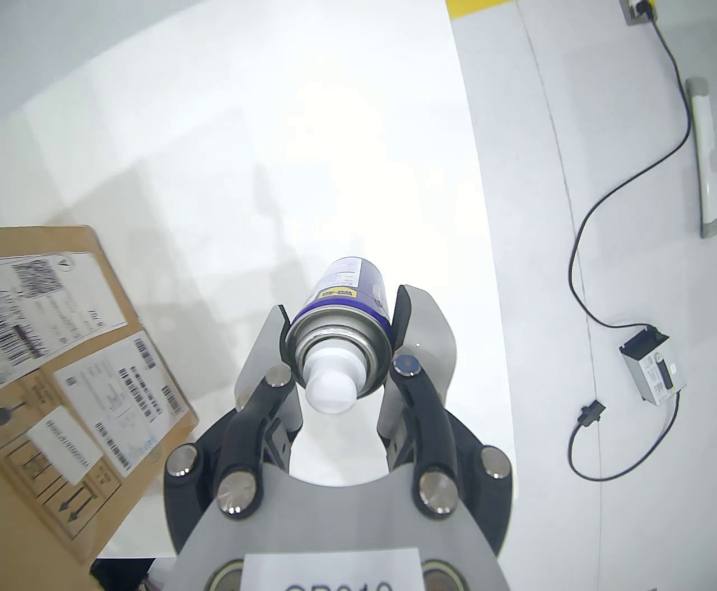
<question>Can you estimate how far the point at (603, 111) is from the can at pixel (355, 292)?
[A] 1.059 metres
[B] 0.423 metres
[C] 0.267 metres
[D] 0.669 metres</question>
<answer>[A]</answer>
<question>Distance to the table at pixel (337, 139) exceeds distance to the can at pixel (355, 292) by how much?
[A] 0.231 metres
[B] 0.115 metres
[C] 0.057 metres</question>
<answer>[B]</answer>
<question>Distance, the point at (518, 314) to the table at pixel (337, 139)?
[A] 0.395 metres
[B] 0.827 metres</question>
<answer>[B]</answer>
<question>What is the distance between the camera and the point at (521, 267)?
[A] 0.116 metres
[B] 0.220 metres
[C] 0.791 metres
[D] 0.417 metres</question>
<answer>[C]</answer>
